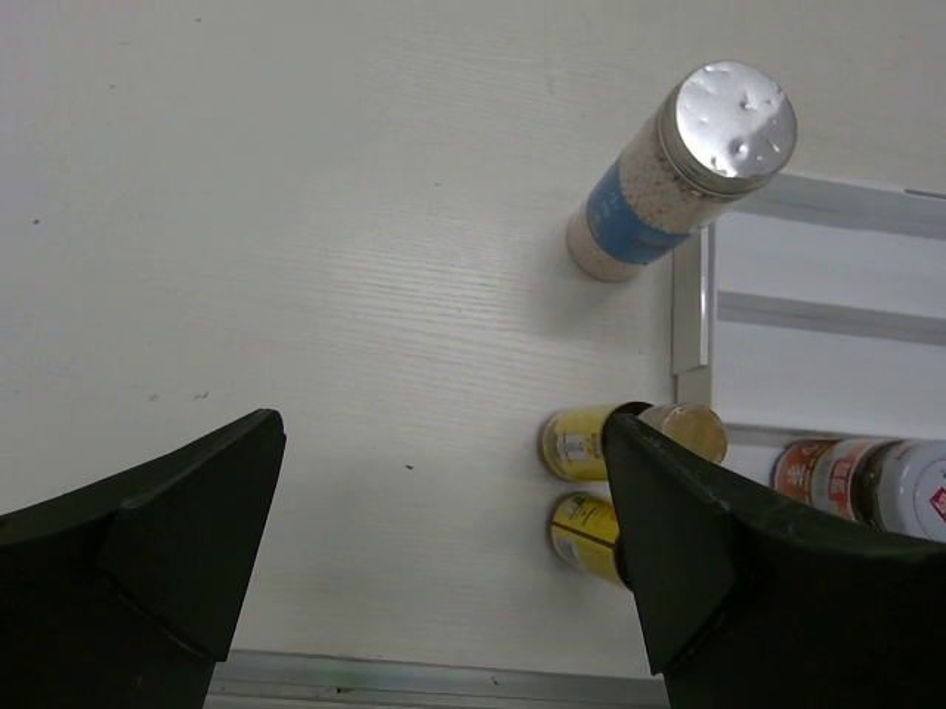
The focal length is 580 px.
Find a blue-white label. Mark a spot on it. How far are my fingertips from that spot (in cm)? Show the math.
Where the fingertips would meet: at (440, 425), depth ≈ 14.9 cm
Blue-white label: at (628, 240), depth ≈ 32.0 cm
Ahead = object depth − fingertip depth = 32.0 − 14.9 = 17.1 cm
Right of the fingertips ≈ 9.8 cm
Down from the fingertips ≈ -8.3 cm
Distance = √(ahead² + right² + down²) = √(17.1² + 9.8² + (-8.3)²) = 21.4 cm
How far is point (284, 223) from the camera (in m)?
0.363
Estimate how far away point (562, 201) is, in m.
0.390
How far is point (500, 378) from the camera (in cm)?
36.6
